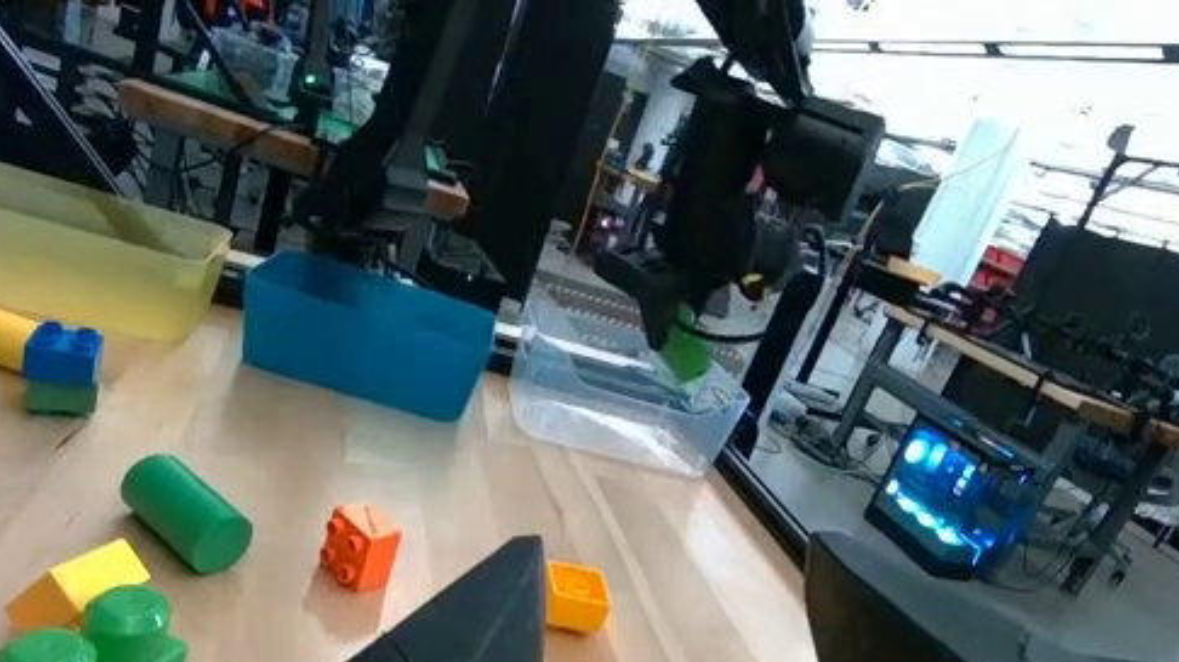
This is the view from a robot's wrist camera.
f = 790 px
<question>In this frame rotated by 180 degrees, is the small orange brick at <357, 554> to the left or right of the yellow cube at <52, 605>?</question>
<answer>left</answer>
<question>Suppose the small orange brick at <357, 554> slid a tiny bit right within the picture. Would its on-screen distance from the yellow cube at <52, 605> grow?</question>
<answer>yes</answer>
